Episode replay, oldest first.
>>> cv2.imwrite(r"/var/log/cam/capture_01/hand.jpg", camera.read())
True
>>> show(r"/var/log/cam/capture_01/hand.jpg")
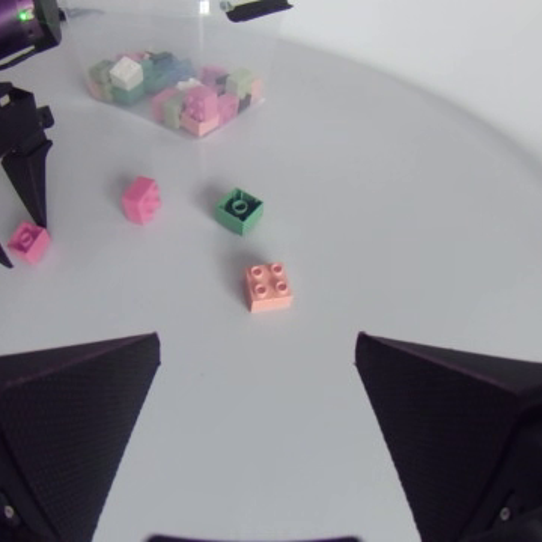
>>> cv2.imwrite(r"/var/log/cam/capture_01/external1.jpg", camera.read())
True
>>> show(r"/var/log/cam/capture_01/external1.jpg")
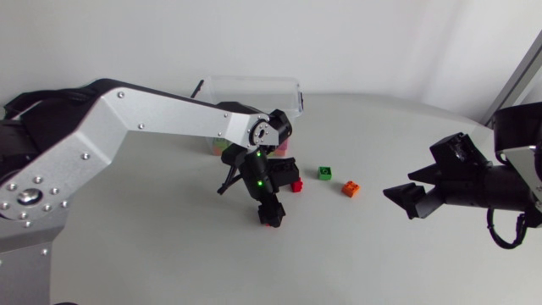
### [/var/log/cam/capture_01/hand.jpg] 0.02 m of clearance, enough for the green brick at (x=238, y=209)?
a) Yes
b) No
b

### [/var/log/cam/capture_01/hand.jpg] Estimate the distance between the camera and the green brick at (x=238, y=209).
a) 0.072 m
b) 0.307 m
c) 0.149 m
b

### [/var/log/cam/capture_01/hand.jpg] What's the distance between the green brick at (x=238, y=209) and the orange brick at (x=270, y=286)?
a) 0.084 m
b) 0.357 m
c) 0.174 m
a

